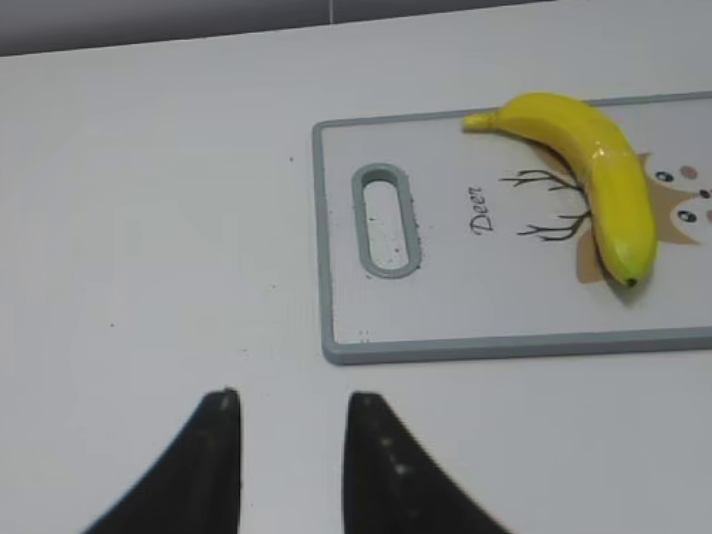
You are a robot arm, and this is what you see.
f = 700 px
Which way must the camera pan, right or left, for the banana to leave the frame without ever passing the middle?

left

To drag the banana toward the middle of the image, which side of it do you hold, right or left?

left

